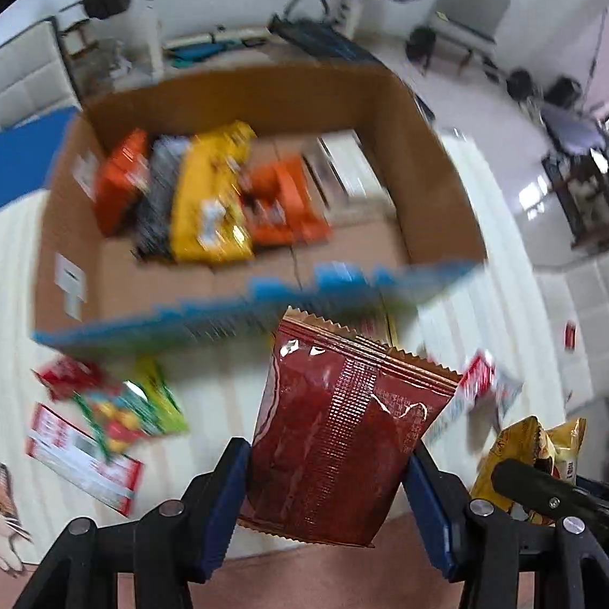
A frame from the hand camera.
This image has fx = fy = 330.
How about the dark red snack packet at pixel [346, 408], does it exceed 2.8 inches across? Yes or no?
no

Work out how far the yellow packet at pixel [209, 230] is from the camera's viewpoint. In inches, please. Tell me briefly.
Its depth is about 11.0 inches.

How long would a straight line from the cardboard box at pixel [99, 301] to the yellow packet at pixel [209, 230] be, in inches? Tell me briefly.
About 5.2 inches, straight-line.

